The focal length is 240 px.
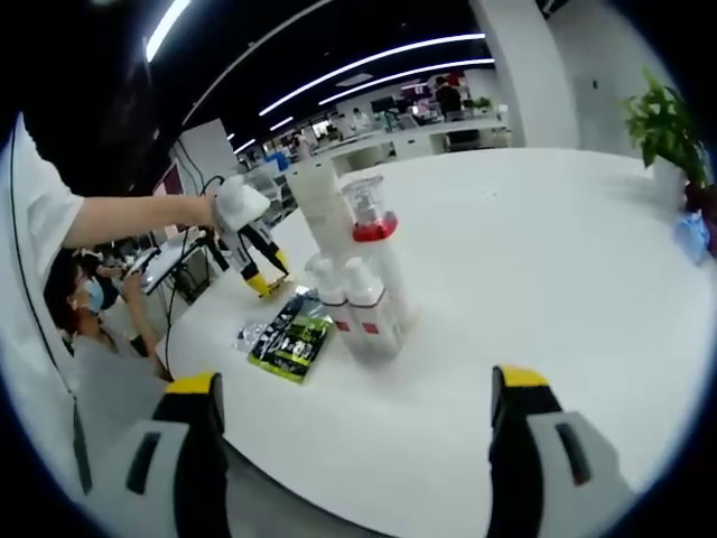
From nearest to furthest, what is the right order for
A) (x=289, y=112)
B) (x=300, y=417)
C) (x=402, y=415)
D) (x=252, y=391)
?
(x=402, y=415)
(x=300, y=417)
(x=252, y=391)
(x=289, y=112)

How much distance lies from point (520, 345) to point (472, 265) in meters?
0.148

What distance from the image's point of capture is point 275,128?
14.648 ft

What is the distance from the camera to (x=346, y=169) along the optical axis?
280.5 centimetres

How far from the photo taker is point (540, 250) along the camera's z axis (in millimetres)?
271

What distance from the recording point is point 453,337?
227 mm

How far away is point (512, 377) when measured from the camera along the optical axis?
0.079 metres

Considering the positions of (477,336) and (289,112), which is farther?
(289,112)

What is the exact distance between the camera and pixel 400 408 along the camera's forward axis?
18.3 centimetres

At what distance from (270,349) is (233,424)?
0.400ft

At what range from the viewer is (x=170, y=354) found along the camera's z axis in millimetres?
368

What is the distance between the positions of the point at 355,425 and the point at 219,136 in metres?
5.224

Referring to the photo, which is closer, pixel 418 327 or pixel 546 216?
pixel 418 327

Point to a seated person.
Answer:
(90, 321)

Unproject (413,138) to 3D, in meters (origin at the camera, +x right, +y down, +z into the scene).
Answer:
(0.567, -1.279, 2.024)

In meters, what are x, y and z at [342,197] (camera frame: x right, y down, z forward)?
(-0.013, -0.064, 0.207)

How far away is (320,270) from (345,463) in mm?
174

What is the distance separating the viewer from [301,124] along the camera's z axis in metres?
4.526

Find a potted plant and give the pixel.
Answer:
(664,126)

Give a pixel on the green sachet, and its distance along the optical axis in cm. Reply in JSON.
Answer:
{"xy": [291, 333], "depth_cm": 31.1}
